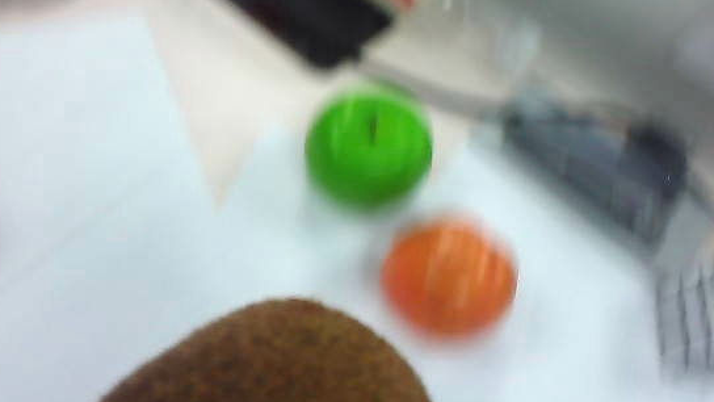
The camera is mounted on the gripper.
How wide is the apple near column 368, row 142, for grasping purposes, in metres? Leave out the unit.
0.08
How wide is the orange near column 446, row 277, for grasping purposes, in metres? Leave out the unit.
0.07
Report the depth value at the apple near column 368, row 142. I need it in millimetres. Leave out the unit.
351
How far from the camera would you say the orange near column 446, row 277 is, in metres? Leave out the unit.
0.31
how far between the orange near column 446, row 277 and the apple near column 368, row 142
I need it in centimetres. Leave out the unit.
9
